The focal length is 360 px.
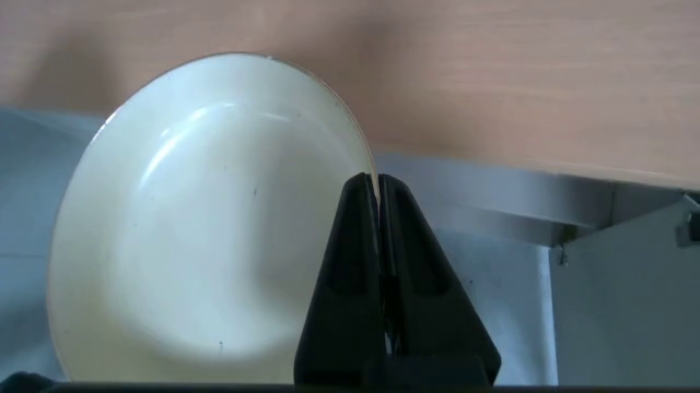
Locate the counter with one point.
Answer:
(493,75)

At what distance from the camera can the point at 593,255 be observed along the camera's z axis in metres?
0.521

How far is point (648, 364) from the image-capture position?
351 mm

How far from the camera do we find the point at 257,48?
0.305 m

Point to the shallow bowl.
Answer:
(208, 218)

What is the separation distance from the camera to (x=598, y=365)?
1.584 feet

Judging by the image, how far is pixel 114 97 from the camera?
34.0 centimetres

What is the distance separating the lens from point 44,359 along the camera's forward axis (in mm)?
626

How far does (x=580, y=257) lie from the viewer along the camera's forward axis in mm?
577
